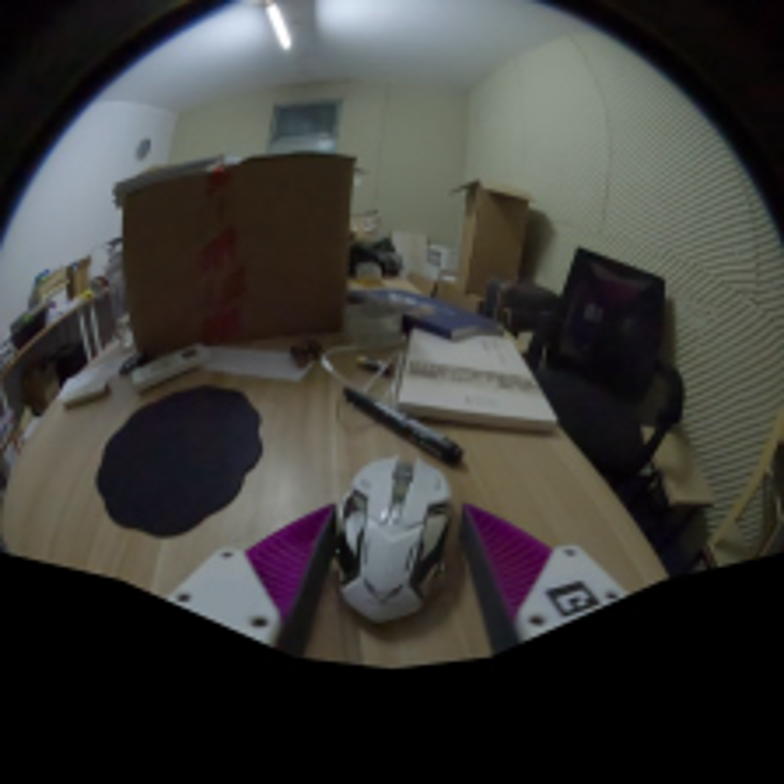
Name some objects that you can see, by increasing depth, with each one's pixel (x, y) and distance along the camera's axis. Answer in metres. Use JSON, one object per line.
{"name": "white computer mouse", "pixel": [393, 519], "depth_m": 0.162}
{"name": "black mouse pad", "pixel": [180, 460], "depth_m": 0.225}
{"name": "black pen", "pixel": [428, 439], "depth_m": 0.263}
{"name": "white book", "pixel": [474, 379], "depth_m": 0.356}
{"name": "white remote control", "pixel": [190, 358], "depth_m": 0.373}
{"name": "white paper sheet", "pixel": [278, 365], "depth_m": 0.396}
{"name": "cardboard box", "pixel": [257, 246], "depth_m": 0.401}
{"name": "blue book", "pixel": [446, 320], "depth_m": 0.513}
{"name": "black office chair", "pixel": [596, 362], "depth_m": 0.983}
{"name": "cardboard box", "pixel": [495, 222], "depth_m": 1.701}
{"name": "cardboard box", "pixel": [449, 292], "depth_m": 2.226}

